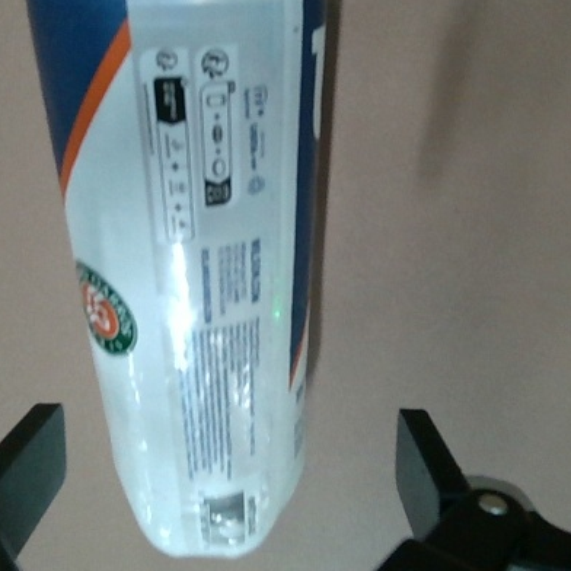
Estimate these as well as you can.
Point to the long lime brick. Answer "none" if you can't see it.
none
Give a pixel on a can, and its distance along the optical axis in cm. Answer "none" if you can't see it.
(191, 251), 13.5 cm
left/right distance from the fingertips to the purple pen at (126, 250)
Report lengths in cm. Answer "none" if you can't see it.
none
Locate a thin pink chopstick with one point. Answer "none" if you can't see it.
none
